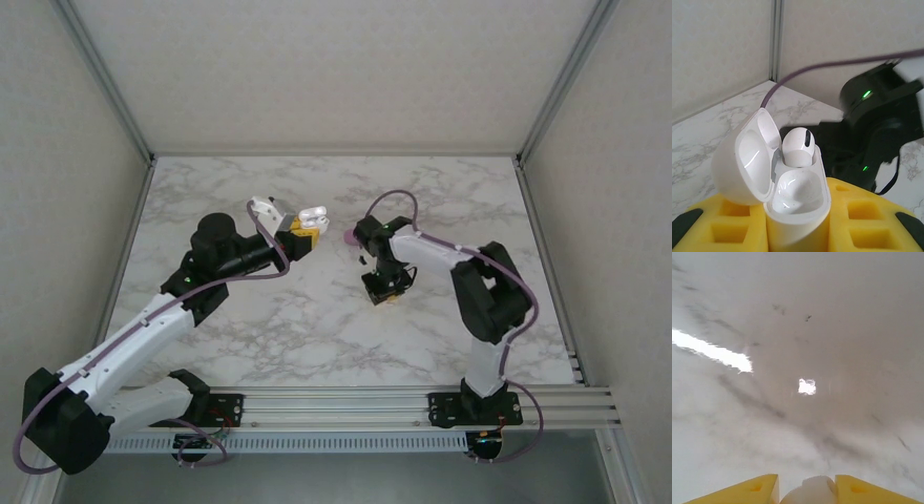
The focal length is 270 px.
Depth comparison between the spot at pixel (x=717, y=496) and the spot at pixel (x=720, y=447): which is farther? the spot at pixel (x=720, y=447)
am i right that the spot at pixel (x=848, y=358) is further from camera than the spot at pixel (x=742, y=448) no
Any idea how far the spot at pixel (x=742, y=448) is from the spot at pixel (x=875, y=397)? about 6.0 centimetres
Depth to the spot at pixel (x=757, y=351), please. about 9.3 centimetres
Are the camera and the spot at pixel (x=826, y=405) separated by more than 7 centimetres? yes
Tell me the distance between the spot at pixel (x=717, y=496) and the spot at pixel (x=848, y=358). about 5.8 centimetres
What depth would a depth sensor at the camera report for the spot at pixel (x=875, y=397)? about 9.9 centimetres
